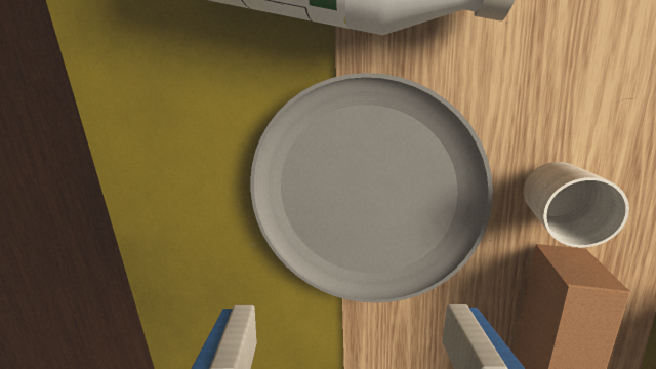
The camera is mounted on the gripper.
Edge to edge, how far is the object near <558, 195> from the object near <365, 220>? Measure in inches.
Around 0.8 inches
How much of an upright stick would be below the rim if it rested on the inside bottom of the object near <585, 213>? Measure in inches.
Around 1.5 inches
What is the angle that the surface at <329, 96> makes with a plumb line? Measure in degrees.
Around 68 deg
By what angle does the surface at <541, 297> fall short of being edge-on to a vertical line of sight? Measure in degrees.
Around 0 deg
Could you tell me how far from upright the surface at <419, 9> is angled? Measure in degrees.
Around 31 deg
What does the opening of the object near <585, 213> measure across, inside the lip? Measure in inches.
Around 1.4 inches
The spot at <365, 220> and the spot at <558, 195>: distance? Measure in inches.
Around 4.8 inches
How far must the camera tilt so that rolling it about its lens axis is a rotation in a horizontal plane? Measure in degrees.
Around 21 deg
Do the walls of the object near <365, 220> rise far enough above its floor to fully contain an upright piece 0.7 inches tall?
Nope
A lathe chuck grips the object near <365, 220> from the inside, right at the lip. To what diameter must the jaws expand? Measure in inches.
Around 6.1 inches
